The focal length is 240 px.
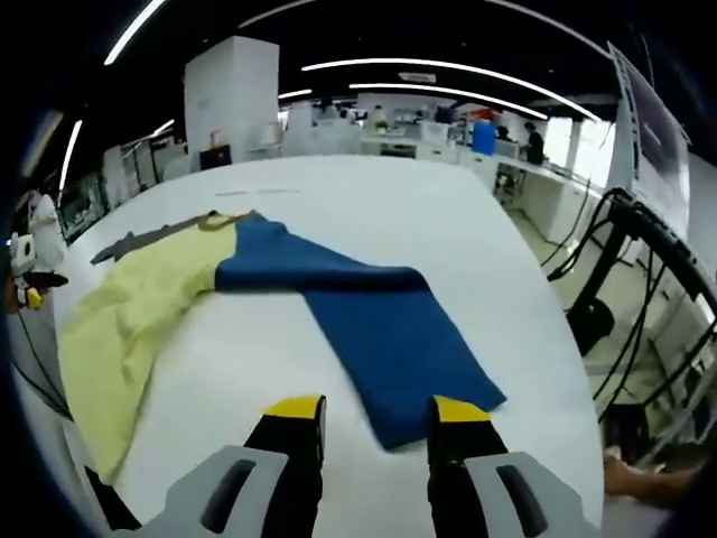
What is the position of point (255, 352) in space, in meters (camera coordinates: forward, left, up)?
(0.159, 0.085, -0.049)

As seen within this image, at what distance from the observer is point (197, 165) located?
2.11 metres

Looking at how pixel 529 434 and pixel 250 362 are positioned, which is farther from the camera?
pixel 250 362

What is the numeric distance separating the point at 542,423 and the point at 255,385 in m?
0.20

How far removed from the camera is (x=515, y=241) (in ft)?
1.04

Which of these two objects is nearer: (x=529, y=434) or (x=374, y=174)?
(x=529, y=434)

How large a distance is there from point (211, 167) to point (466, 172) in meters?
2.86

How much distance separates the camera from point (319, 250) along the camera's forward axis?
0.878 feet

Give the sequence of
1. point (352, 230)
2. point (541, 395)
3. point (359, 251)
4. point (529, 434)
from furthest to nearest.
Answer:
point (352, 230) > point (359, 251) > point (541, 395) > point (529, 434)

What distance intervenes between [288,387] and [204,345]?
0.289ft

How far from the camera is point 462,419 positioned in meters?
0.07

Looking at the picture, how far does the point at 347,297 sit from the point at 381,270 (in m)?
0.04

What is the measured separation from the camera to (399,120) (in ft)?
15.62

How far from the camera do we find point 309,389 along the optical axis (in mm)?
140

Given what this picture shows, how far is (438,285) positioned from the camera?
0.743ft

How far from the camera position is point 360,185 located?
0.51m

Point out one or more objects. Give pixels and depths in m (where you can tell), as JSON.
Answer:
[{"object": "blue sleeve", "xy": [381, 331], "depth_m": 0.180}, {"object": "grey sleeve", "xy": [146, 239]}]

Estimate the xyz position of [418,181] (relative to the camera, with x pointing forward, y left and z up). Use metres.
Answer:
(0.563, -0.126, 0.274)
